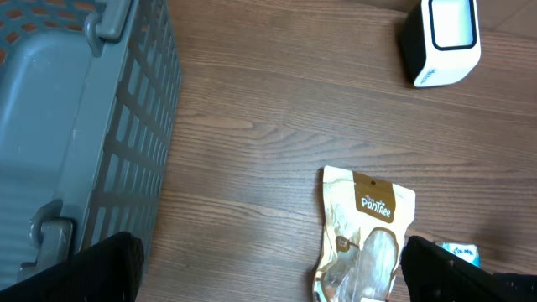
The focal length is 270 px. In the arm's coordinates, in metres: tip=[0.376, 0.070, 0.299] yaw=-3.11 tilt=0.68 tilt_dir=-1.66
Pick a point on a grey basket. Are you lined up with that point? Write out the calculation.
Grey basket: at (59, 70)
Going straight down, the gripper lands at: (247, 220)
Gap right in the image ~ -0.278 m
Gap up in the image ~ 0.208 m
Image right, in the arm's axes = (cos(yaw), sin(yaw)) = (cos(-3.11), sin(-3.11)) = (-1.000, -0.032)
Image up, in the arm's axes = (-sin(yaw), cos(yaw)) = (0.032, -1.000)
Move = gap right * image right + gap up * image up = -0.278 * (-1.000, -0.032) + 0.208 * (0.032, -1.000) = (0.285, -0.199) m
Goal = tip + move = (0.376, 0.070) + (0.285, -0.199) = (0.661, -0.129) m
Length of the move = sqrt(0.285**2 + (-0.199)**2) = 0.348 m
Lined up (within 0.02 m)? 0.348 >= 0.02, so no
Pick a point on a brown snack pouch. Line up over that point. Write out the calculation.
Brown snack pouch: at (370, 205)
Going straight down, the gripper lands at: (247, 220)
Gap right in the image ~ 0.166 m
Gap up in the image ~ 0.023 m
Image right, in the arm's axes = (cos(yaw), sin(yaw)) = (cos(-3.11), sin(-3.11)) = (-1.000, -0.032)
Image up, in the arm's axes = (-sin(yaw), cos(yaw)) = (0.032, -1.000)
Move = gap right * image right + gap up * image up = 0.166 * (-1.000, -0.032) + 0.023 * (0.032, -1.000) = (-0.165, -0.028) m
Goal = tip + move = (0.376, 0.070) + (-0.165, -0.028) = (0.211, 0.042) m
Length of the move = sqrt((-0.165)**2 + (-0.028)**2) = 0.167 m
Lined up before the move (within 0.02 m)? 0.167 >= 0.02, so no
